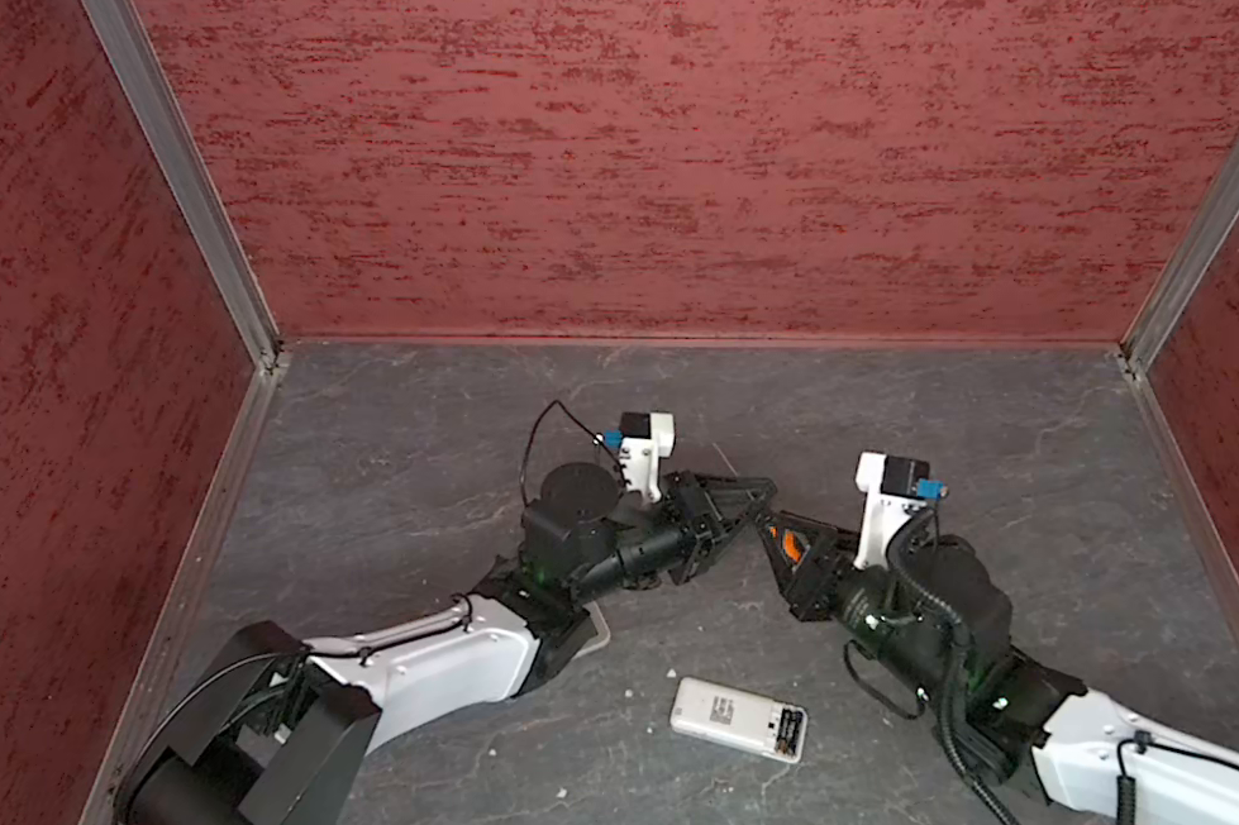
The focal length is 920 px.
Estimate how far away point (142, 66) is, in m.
0.944
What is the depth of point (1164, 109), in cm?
100.9
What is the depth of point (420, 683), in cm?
54.5
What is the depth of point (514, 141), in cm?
102.8
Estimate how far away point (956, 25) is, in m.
0.925
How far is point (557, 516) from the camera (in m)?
0.655
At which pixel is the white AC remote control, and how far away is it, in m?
(768, 725), 0.888 m
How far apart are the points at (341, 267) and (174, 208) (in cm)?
19.8
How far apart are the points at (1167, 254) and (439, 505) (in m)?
0.959
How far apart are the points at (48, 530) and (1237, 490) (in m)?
1.261
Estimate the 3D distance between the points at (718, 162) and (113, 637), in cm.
82.1
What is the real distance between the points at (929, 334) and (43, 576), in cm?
106.3
